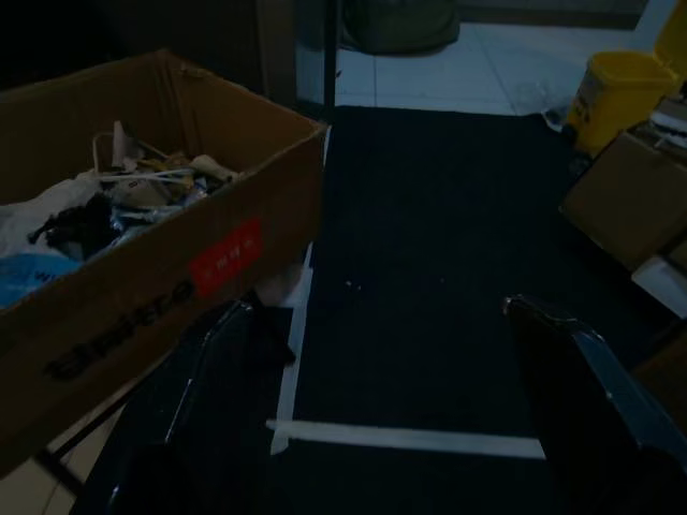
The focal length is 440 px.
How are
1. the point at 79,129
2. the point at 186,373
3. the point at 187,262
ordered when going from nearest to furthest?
the point at 186,373, the point at 187,262, the point at 79,129

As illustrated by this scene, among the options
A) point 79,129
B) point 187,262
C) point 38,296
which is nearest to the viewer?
point 38,296

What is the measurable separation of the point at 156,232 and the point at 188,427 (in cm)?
34.7

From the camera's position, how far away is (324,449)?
2.637ft

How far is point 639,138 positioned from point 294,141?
89.0 cm

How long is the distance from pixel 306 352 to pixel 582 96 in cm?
127.3

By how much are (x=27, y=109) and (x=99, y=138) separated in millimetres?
90

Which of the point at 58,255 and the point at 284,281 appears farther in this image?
the point at 284,281

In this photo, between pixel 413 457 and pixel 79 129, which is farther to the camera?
pixel 413 457

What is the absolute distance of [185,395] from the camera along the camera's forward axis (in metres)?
0.07

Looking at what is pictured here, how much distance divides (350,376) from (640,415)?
0.87 m

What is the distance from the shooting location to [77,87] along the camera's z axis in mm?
573

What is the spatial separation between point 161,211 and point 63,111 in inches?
9.04

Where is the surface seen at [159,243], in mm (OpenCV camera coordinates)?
(-167, -13, 389)

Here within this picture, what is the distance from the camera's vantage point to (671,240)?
967 millimetres

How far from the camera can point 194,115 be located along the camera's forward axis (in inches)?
26.68

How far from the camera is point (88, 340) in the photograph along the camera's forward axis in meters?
0.38

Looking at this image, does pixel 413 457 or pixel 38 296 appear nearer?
pixel 38 296

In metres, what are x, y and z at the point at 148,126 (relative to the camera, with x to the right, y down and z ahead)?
(-0.304, -0.200, 0.666)

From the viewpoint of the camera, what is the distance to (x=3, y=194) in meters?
0.56

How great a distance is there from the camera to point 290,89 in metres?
0.76

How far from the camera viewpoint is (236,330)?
9.8 cm

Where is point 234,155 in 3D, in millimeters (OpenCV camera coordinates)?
(-173, -156, 670)
